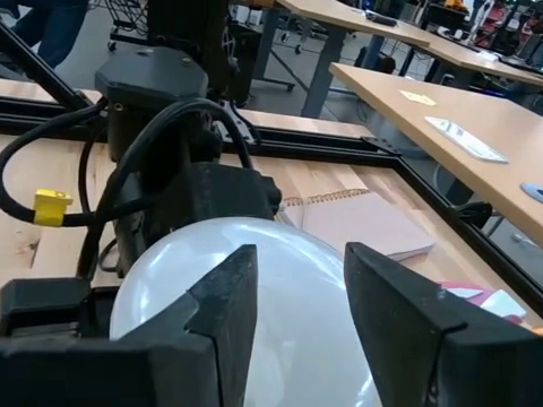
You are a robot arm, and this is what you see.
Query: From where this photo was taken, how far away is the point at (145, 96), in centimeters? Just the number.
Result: 18.5
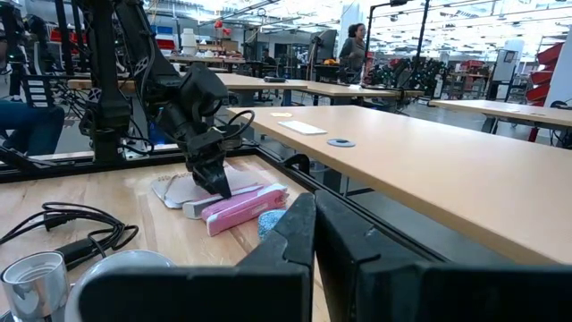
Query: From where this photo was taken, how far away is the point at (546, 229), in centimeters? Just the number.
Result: 37.8
